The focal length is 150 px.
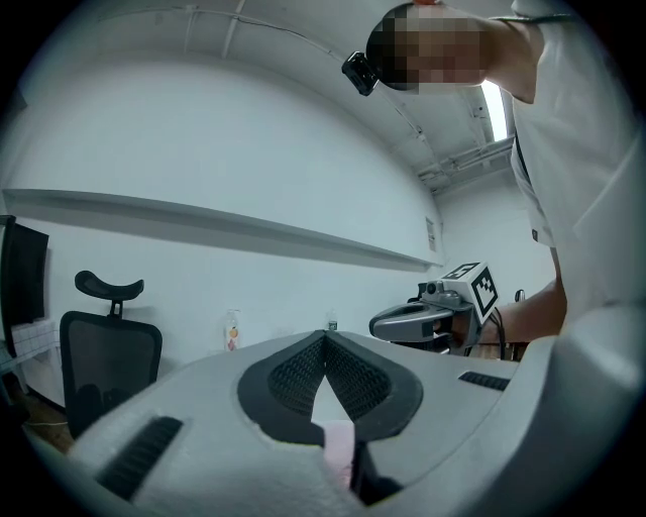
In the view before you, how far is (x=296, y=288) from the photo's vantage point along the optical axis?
99.2cm

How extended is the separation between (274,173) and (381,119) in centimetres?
170.8

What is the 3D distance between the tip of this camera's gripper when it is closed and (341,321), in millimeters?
1165

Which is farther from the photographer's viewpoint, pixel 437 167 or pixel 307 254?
pixel 437 167

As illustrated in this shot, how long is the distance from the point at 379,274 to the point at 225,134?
5.511 ft

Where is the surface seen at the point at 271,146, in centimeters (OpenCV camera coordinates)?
(-33.4, -71.4, 83.5)

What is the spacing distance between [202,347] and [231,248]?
1.899ft

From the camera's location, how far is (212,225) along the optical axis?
0.74 metres

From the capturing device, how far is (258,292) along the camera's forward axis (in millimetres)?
855

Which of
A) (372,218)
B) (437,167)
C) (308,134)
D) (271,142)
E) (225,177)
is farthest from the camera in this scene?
(437,167)

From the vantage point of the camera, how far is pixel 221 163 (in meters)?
0.66

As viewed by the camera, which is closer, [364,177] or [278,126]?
[278,126]

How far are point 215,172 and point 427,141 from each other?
242.2 cm

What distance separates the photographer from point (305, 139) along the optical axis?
992 mm

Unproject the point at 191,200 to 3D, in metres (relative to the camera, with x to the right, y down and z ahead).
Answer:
(-0.624, -0.271, 0.569)

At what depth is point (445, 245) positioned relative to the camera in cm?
248.2

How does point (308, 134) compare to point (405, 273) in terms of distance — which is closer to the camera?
point (308, 134)

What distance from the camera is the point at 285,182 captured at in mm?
865

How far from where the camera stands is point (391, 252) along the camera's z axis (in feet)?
4.86

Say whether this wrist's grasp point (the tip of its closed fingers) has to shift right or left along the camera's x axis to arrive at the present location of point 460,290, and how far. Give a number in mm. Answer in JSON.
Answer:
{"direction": "right", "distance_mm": 174}

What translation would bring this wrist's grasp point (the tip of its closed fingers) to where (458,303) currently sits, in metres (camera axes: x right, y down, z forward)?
(0.165, 0.006, 0.043)

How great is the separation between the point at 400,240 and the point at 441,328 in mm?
1573

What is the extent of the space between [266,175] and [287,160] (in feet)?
0.66

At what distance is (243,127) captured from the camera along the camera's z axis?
0.73 metres

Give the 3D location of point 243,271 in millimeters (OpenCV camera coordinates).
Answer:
(-455, 80, 823)

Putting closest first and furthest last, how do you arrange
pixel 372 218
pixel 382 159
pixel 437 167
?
1. pixel 372 218
2. pixel 382 159
3. pixel 437 167

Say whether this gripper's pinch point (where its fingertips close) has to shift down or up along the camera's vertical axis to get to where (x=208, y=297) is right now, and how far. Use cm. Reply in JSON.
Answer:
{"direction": "down", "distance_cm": 16.2}
